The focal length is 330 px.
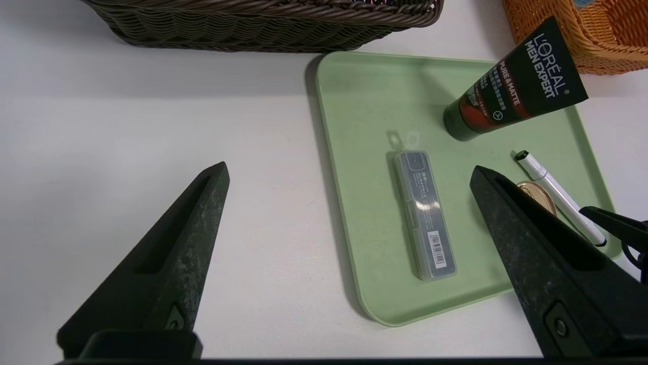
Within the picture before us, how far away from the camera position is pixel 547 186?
1.272 feet

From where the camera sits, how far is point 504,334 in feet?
1.067

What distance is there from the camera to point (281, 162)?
29.4cm

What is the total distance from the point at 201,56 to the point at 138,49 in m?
0.051

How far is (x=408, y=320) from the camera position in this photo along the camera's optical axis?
28.3 centimetres

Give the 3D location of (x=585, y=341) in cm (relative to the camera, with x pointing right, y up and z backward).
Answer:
(5.6, -3.3, -6.9)

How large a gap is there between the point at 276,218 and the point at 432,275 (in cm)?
14.9

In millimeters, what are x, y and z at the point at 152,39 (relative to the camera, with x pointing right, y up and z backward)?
(-139, 118, -263)

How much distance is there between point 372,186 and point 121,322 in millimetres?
269

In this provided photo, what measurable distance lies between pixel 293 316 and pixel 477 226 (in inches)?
8.51

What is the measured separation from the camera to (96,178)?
0.789 ft

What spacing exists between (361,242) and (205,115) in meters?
0.177

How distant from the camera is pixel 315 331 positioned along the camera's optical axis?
264 millimetres

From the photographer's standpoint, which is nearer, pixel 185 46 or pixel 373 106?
pixel 185 46

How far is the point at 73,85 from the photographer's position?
0.252 metres

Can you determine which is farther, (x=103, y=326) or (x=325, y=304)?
(x=325, y=304)

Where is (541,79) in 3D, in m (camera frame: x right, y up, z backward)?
(0.189, 0.091, -0.280)

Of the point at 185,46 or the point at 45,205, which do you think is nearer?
the point at 45,205

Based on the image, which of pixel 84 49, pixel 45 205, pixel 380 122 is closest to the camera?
pixel 45 205

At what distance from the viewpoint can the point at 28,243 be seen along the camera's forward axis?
216 mm

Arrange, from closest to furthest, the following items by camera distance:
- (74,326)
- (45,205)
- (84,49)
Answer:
1. (74,326)
2. (45,205)
3. (84,49)

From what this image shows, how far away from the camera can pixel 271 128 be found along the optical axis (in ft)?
0.981

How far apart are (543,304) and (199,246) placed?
0.094 meters
